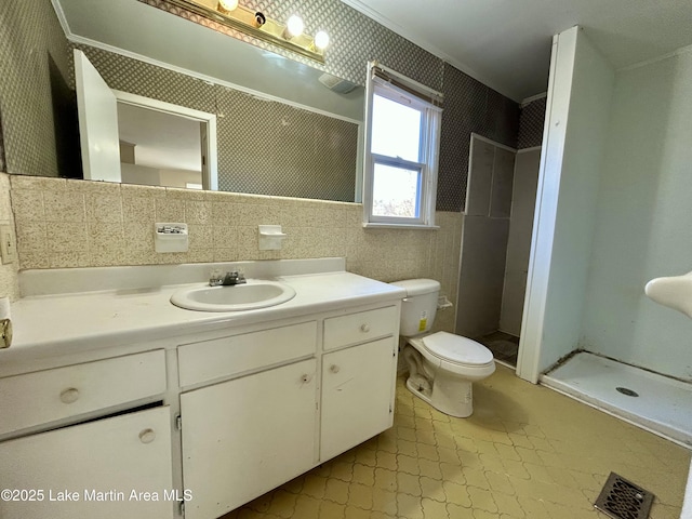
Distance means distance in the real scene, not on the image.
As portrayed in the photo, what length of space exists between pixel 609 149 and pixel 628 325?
1385 millimetres

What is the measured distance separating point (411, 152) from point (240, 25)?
4.08 ft

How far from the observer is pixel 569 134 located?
70.4 inches

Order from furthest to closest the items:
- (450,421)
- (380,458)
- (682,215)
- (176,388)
1. (682,215)
2. (450,421)
3. (380,458)
4. (176,388)

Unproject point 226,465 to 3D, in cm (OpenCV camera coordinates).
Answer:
(-39, 68, 92)

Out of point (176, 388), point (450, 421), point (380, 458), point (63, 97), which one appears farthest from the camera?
point (450, 421)

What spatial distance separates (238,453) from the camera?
938 mm

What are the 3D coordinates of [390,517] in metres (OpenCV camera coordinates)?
(0.17, 0.98, 1.06)

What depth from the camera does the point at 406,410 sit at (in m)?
1.69

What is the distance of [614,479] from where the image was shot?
126 cm

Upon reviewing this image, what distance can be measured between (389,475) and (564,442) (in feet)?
3.23

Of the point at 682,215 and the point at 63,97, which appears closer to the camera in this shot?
the point at 63,97

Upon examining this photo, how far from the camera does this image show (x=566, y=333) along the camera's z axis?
7.24 feet

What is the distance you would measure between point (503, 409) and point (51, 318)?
7.10ft

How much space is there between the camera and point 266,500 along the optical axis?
1.12 metres

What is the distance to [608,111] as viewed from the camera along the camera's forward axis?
2139mm

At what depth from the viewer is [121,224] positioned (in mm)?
1072

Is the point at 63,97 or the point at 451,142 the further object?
the point at 451,142

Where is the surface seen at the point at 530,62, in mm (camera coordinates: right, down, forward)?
(1355, -1450, 2051)

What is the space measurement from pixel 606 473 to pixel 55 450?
2071 mm

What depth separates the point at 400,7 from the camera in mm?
1581

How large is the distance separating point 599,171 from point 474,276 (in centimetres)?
123

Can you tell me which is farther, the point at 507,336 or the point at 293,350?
the point at 507,336
